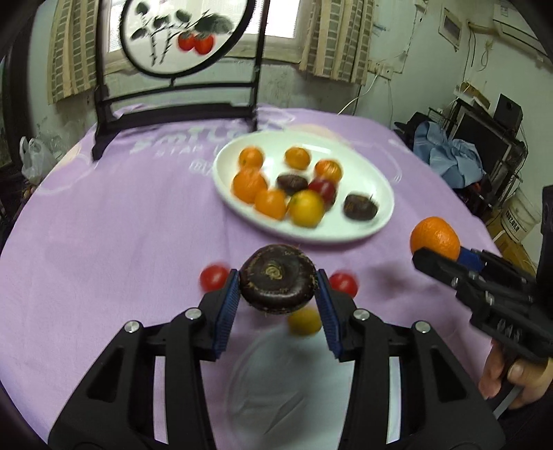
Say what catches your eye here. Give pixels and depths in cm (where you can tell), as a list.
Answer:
- small yellow fruit (303,321): 15.2 cm
- dark brown round fruit (278,282): 10.5 cm
- round painted screen (179,35)
- white oval plate (380,187): 29.6 cm

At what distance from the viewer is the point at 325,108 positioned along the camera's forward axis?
3.364 ft

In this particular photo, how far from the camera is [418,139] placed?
34.97 inches

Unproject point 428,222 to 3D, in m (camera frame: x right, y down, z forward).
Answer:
(0.116, 0.002, 0.132)

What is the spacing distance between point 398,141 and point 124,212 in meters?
0.651

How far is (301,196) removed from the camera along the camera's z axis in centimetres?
21.8

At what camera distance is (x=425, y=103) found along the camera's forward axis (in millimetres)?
1001

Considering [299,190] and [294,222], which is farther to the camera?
[299,190]

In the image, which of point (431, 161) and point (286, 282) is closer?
point (286, 282)

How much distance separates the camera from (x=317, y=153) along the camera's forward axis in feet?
1.186

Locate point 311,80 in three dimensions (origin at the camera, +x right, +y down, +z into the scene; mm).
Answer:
(176, -703, 902)

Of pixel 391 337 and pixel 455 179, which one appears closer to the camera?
pixel 391 337

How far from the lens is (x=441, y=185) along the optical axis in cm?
38.7

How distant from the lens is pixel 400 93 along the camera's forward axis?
98.3 cm

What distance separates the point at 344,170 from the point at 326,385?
1.021ft

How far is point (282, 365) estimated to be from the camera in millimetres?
140

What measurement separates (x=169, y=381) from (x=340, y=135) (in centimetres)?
49.2

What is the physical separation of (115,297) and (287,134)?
359 millimetres
